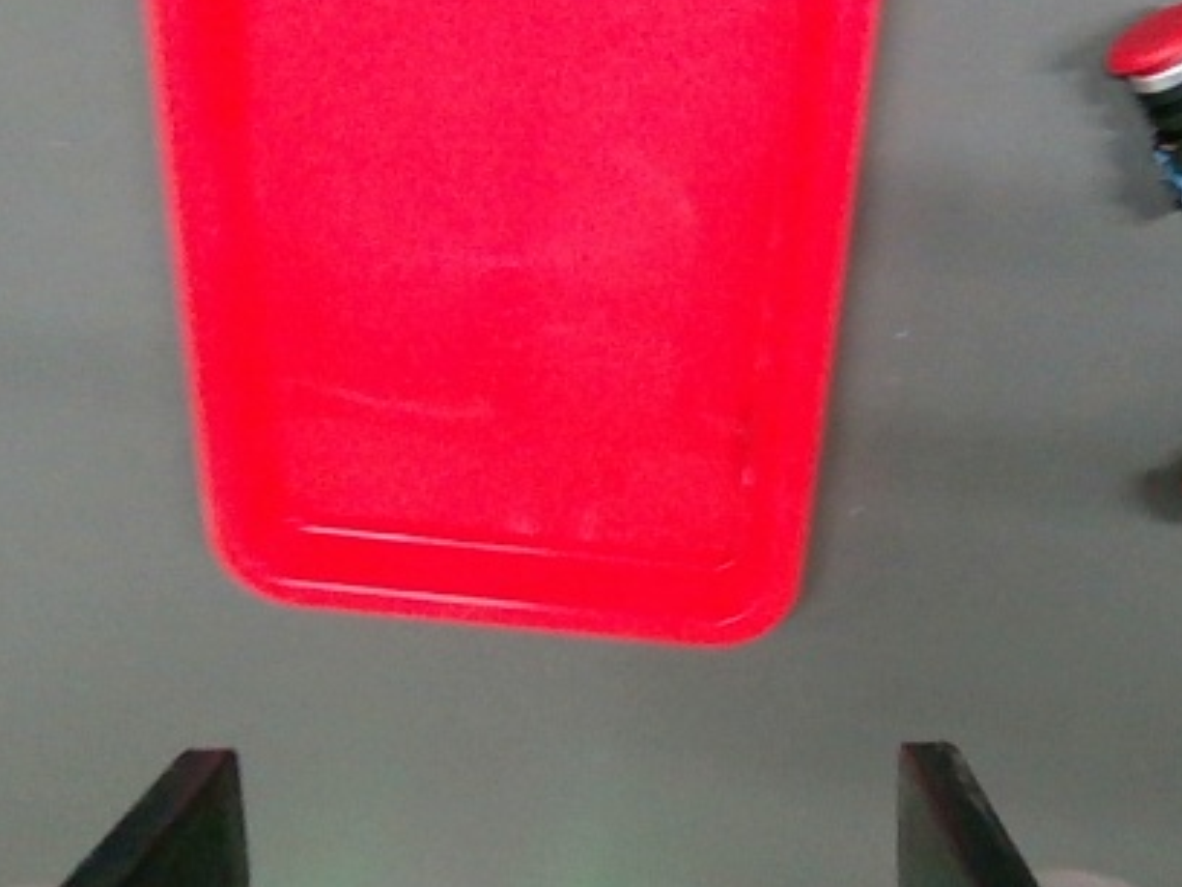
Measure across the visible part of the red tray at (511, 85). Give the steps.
True size ≈ 26.7 cm
Edge pixels: (171, 201), (844, 246)
Apparent size = √((844 - 171)² + (246 - 201)²) = 675 px
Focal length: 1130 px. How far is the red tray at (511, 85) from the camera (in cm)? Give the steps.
Distance from the camera = focal length · true size / apparent size = 1130 · 26.7 / 675 = 44.7 cm
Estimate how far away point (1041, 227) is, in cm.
45.1
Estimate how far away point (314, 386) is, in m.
0.50
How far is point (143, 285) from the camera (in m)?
0.49
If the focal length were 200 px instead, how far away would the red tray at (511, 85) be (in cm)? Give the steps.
Distance from the camera = focal length · true size / apparent size = 200 · 26.7 / 675 = 7.9 cm
